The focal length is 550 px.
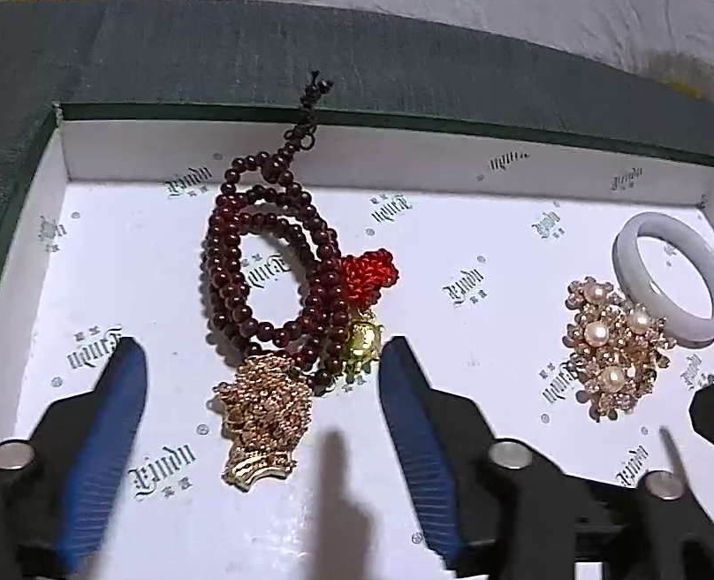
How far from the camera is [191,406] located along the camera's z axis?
0.471 feet

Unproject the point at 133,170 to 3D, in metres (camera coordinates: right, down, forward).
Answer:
(-0.079, -0.042, 0.180)

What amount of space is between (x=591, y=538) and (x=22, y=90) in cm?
28.1

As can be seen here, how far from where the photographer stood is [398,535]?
0.136 metres

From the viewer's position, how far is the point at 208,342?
6.16 inches

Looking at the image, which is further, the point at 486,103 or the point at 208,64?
the point at 486,103

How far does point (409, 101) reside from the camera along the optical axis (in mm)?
277

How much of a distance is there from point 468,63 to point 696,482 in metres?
0.271

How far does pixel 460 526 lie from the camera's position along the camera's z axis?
7.4 centimetres

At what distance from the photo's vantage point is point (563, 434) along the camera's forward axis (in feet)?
0.542

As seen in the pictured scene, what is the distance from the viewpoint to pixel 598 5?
377mm

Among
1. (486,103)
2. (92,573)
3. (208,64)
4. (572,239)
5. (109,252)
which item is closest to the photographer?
(92,573)

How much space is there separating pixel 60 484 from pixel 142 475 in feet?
0.204

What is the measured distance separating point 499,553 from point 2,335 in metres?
0.126

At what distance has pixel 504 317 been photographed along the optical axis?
188 millimetres

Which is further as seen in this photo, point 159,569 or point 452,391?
point 452,391

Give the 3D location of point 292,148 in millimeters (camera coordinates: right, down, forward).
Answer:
(-21, -46, 172)

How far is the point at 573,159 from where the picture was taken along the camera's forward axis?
221 millimetres

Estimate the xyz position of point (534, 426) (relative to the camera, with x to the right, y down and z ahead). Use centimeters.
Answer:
(5.7, 4.4, 16.5)

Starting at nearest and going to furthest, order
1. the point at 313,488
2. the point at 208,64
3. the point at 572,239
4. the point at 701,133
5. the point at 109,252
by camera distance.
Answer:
the point at 313,488 < the point at 109,252 < the point at 572,239 < the point at 208,64 < the point at 701,133

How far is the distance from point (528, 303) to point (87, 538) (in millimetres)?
165

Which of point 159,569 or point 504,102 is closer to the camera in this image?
point 159,569

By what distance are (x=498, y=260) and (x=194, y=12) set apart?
24.4 cm
